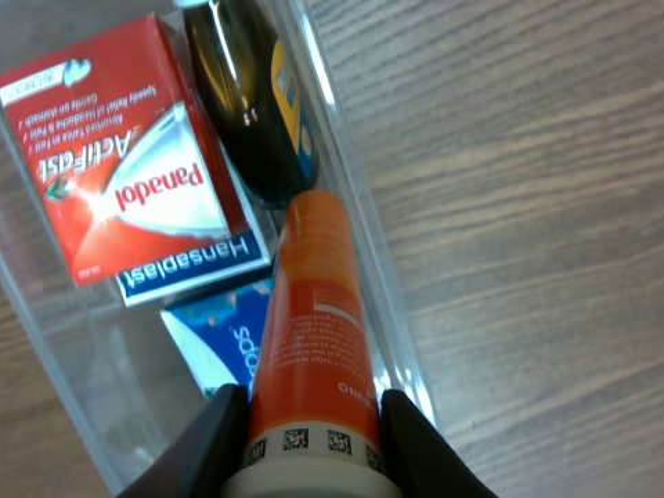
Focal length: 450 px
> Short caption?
Gripper holding a tube above a clear bin
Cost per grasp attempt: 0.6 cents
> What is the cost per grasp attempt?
0.6 cents
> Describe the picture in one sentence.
A black gripper holds an orange-red tube over a clear plastic bin containing a red Panadol box, a Hansaplast box, a blue packet and a dark bottle, on a wood-grain surface.
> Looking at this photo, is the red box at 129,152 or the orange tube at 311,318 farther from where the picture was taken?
The red box
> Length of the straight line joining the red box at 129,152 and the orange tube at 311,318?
0.112m
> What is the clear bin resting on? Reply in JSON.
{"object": "clear bin", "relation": "on", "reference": "wood-grain surface"}
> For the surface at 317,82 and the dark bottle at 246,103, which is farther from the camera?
The surface at 317,82
